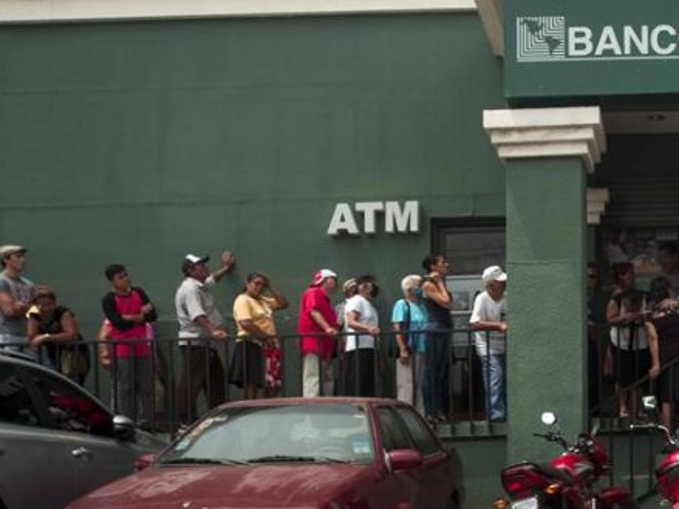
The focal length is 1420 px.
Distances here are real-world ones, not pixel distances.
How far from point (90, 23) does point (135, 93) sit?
0.90 m

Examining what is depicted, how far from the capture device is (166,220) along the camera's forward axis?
15204 millimetres

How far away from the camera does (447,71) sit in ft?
48.8

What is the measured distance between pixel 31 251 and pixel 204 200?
6.43 ft

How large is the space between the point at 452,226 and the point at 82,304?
4.03m

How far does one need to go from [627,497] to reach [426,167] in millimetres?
5542

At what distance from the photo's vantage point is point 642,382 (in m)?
12.0

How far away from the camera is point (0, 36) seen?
51.1 feet

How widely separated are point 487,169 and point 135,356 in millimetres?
4181

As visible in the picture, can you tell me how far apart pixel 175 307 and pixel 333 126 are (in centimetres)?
252

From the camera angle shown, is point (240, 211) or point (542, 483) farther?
point (240, 211)

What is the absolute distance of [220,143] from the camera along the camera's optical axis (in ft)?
49.6

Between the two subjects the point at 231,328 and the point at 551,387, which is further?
the point at 231,328

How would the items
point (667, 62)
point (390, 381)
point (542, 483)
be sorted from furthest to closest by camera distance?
point (390, 381) > point (667, 62) > point (542, 483)

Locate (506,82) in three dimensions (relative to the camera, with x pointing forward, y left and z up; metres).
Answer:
(10.86, -1.28, 1.32)

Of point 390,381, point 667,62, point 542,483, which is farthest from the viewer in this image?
point 390,381

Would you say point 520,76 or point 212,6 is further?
point 212,6

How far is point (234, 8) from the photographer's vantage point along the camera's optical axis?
1513 centimetres

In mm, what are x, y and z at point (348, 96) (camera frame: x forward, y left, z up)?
(14979, -100, 1663)

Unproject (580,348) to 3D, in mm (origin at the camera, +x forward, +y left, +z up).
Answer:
(10880, -1869, -732)

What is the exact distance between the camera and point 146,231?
1524 cm

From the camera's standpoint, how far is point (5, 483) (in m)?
9.23

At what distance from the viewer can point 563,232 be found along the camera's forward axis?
10.9 metres
